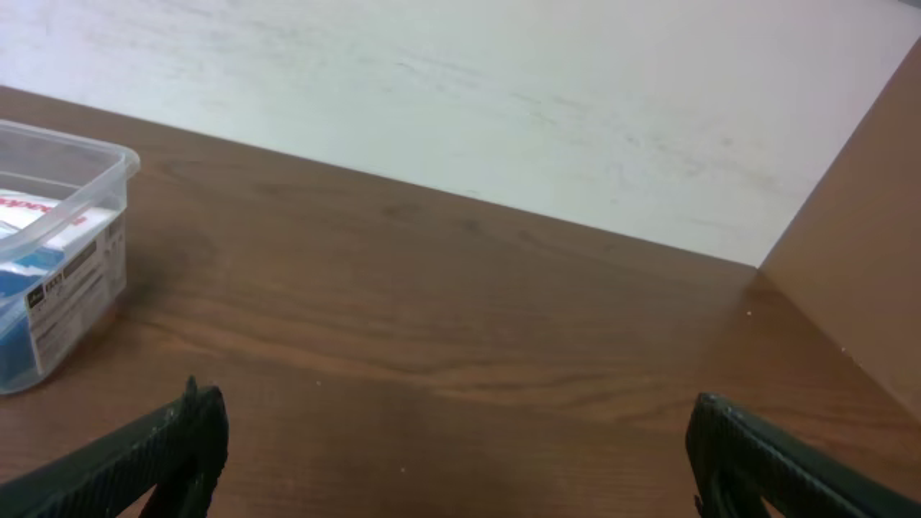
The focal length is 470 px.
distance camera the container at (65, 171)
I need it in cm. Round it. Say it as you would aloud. thirty centimetres
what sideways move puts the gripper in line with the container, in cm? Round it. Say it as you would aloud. left twenty-six centimetres
